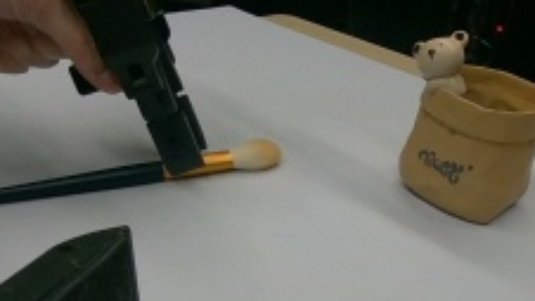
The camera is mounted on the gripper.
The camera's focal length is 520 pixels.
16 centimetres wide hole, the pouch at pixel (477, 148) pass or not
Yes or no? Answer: yes
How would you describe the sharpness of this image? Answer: Soft and slightly blurry
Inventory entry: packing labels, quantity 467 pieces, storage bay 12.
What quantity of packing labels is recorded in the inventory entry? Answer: The recorded quantity of packing labels is 467 pieces.
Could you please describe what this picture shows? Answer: A hand holds a dark device over a makeup brush on a pale tabletop, with a tan sack-shaped container bearing a small bear figure to the right.
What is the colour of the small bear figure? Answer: Cream or off-white
